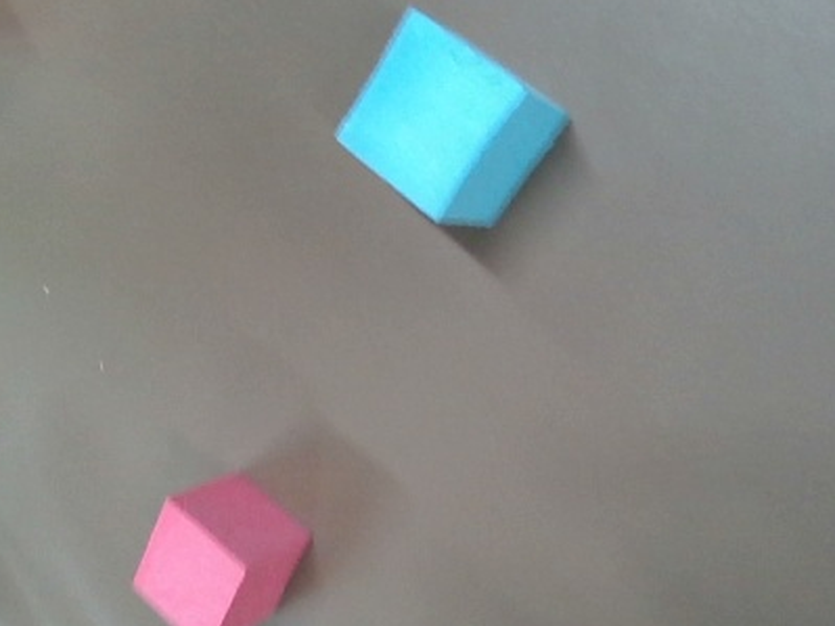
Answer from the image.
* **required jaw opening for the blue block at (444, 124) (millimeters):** 80
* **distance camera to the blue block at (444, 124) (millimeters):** 316
